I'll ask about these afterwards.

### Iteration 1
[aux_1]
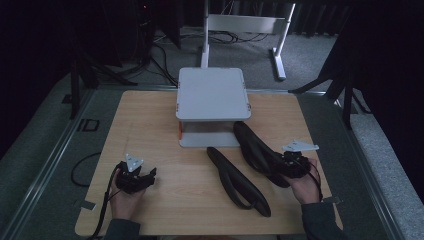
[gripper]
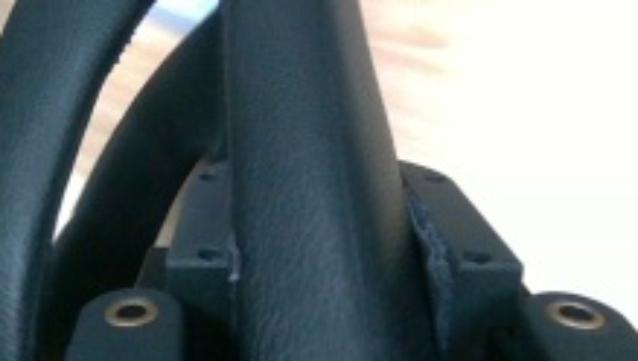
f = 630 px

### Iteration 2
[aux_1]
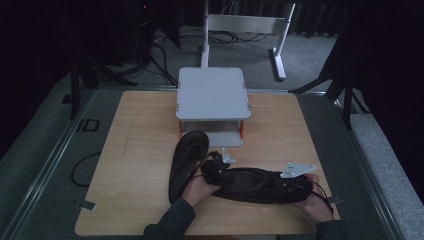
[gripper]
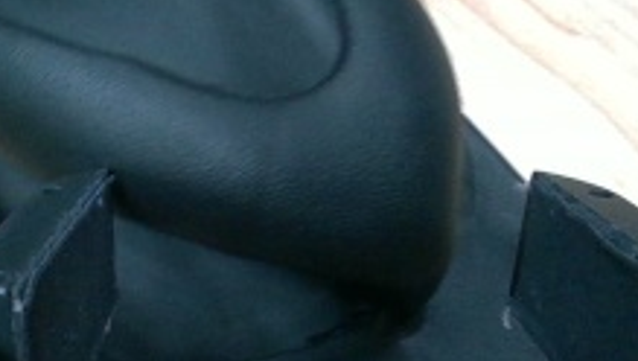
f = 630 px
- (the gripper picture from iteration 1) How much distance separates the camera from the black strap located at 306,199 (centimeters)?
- 8.0 cm
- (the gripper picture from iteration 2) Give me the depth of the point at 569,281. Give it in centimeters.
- 9.1 cm
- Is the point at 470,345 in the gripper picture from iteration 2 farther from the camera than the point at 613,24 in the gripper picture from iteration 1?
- nope
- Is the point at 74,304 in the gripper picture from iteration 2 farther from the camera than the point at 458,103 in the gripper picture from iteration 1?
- nope
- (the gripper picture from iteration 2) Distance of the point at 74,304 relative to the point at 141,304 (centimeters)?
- 4.9 cm
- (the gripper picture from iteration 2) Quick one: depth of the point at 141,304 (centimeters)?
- 12.9 cm
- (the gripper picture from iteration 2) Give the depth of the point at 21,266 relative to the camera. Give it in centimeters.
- 6.7 cm
